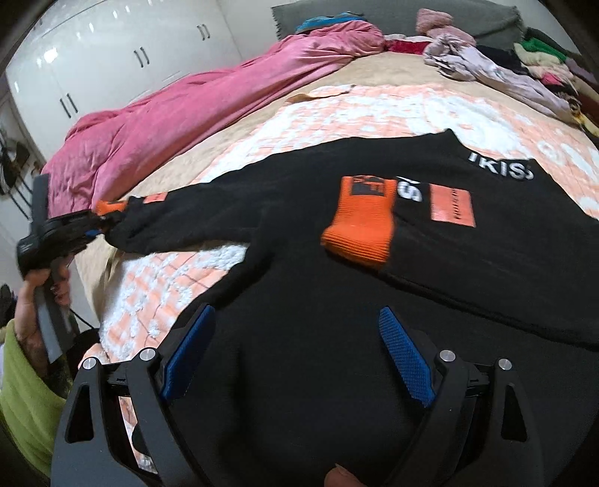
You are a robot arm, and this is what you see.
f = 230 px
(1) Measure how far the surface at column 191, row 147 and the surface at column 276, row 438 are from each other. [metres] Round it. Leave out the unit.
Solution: 0.62
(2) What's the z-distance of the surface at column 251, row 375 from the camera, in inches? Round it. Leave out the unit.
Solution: 5
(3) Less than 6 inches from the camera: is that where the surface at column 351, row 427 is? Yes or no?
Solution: yes
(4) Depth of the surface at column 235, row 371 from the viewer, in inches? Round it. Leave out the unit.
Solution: 5
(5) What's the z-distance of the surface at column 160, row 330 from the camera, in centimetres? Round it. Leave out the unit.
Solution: 18
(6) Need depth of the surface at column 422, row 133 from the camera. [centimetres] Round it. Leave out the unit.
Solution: 27
